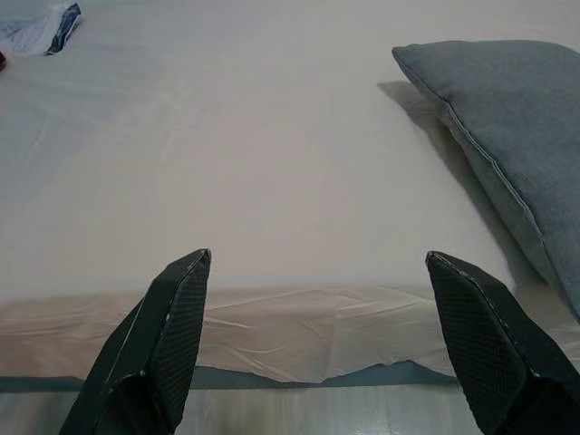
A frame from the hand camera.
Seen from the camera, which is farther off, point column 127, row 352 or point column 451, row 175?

point column 451, row 175

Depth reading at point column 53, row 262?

432 millimetres

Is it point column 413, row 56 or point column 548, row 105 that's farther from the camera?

point column 413, row 56

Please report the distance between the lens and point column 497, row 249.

387 millimetres

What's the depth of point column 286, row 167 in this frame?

478 millimetres

